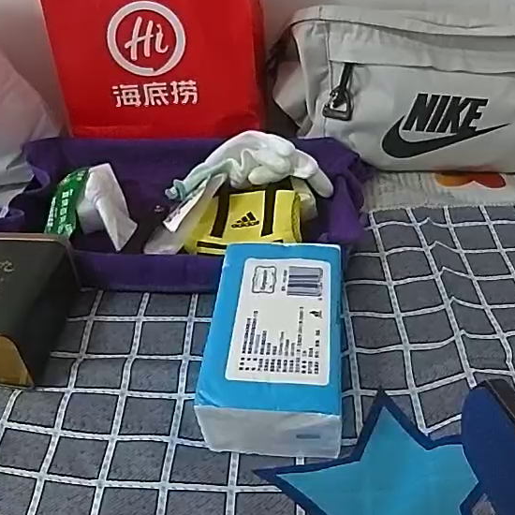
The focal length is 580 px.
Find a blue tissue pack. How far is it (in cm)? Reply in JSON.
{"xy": [269, 373], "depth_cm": 34.8}
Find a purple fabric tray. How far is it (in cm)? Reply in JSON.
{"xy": [144, 166], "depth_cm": 65.4}
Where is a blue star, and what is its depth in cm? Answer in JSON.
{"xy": [393, 504], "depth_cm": 31.6}
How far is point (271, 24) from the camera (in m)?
0.694
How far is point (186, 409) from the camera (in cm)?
39.7
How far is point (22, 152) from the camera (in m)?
0.642
